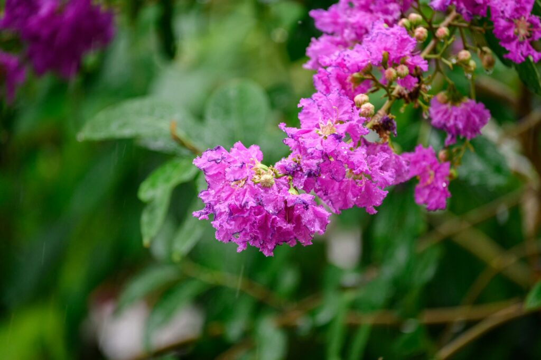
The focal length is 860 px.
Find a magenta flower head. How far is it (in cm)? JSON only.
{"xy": [254, 202], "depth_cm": 44.5}
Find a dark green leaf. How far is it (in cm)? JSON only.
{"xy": [173, 304], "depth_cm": 73.8}
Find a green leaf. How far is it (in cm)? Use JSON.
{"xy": [140, 122], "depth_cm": 59.1}
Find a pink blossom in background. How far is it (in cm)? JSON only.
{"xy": [458, 117], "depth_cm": 49.5}
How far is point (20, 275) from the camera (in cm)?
95.0
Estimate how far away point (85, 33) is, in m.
0.704
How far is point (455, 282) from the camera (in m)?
0.865
